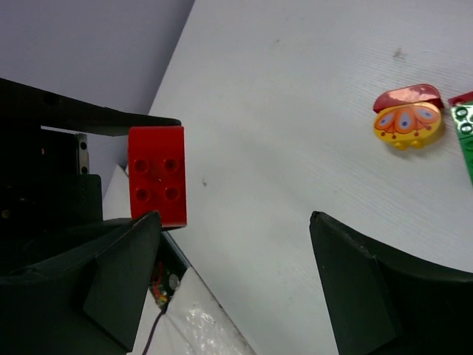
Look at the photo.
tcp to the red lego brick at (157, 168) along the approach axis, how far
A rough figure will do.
Approx. 3 centimetres
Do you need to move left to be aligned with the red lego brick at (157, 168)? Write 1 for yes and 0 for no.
1
